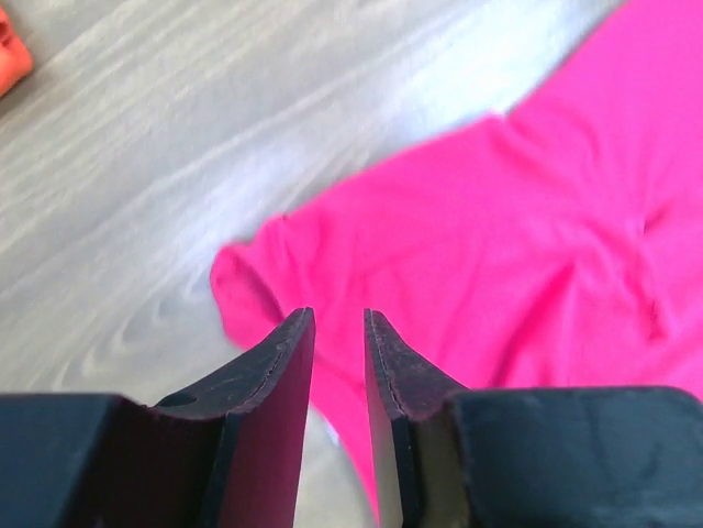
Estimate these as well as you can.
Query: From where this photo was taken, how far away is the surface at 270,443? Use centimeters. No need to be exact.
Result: Close to 8cm.
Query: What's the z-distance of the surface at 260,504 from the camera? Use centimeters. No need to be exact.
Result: Around 7cm.
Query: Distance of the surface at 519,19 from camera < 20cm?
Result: No.
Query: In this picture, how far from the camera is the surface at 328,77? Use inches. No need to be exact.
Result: 9in, roughly.
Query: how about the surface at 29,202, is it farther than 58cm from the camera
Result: No.
